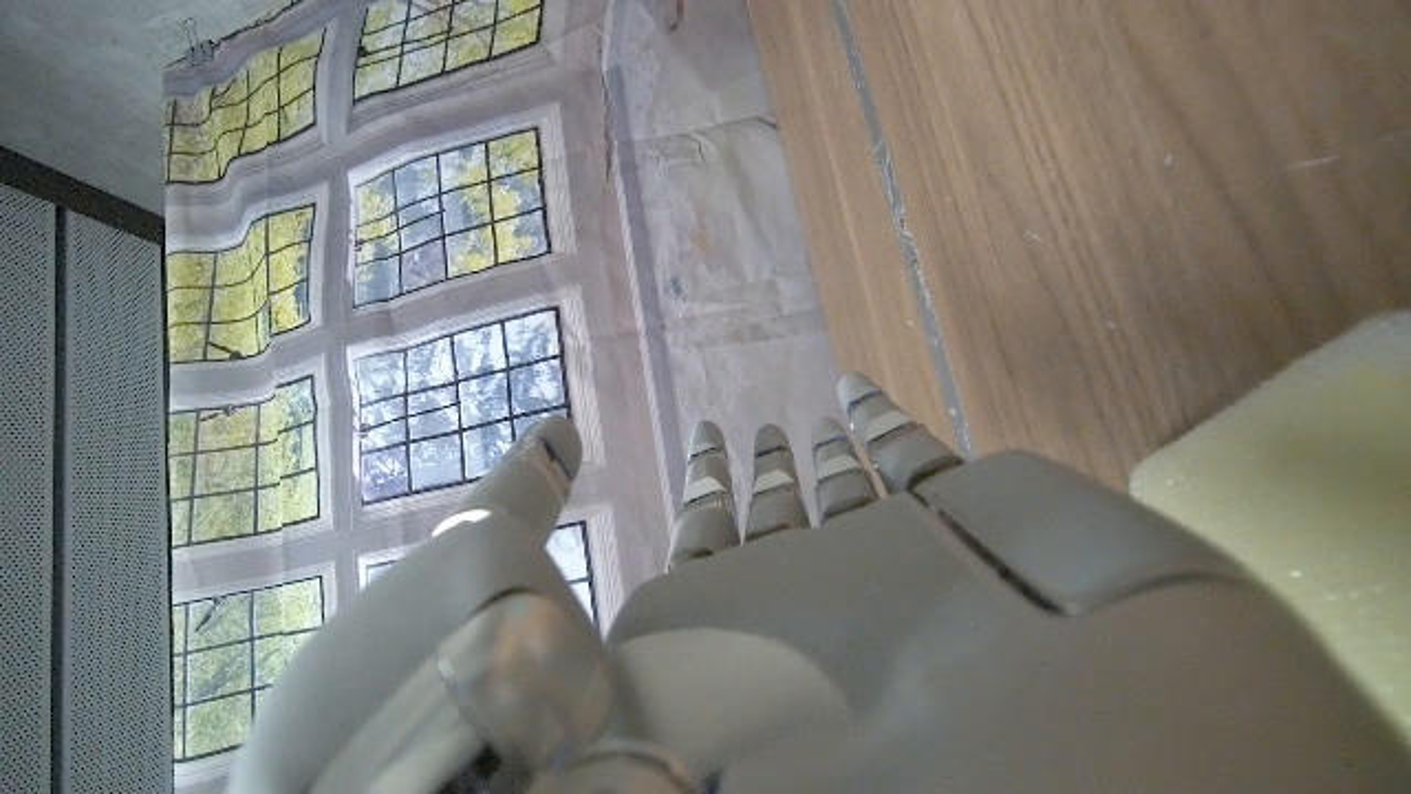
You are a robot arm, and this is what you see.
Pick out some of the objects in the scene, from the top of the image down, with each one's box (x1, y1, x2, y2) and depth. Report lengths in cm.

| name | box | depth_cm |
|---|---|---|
| brown wooden panel | [750, 0, 950, 441] | 37.9 |
| brown wooden panel | [849, 0, 1411, 485] | 13.8 |
| window print fabric backdrop | [163, 0, 573, 792] | 61.3 |

